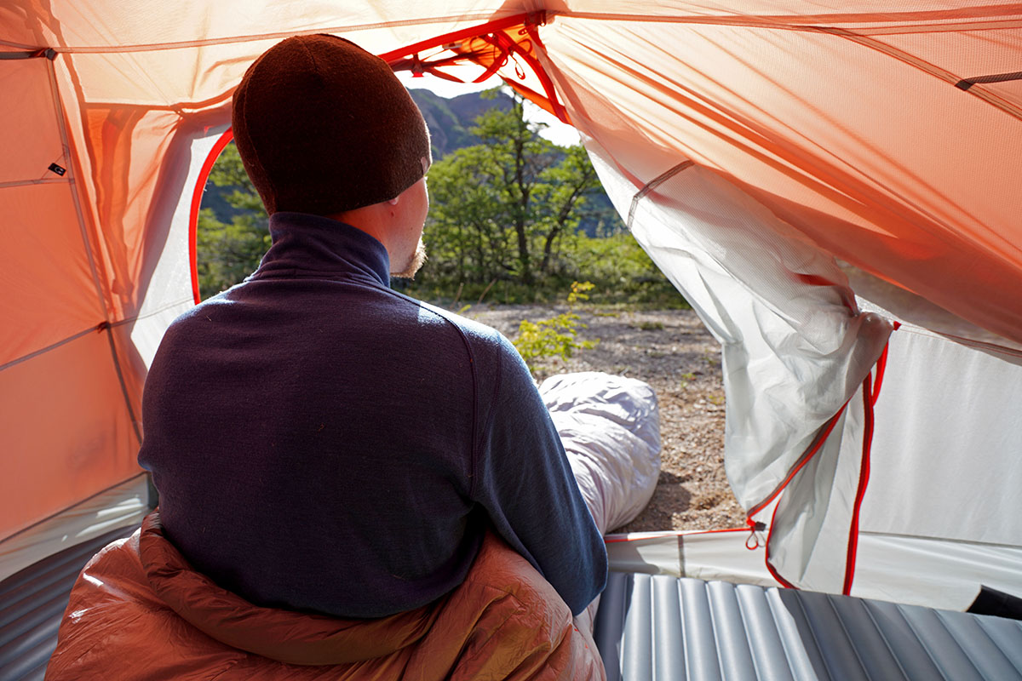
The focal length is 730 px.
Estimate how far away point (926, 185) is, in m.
1.15
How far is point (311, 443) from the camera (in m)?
0.79
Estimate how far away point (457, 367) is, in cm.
80.8
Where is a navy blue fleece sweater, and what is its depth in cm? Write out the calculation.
Location: (352, 437)
Edges: (159, 351), (605, 556)
Apparent size = sqrt((605 - 159)^2 + (556 - 351)^2) = 491 px
Physical size: about 56.0 cm
Depth = focal length * physical size / apparent size = 730 * 56.0 / 491 = 83.3 cm
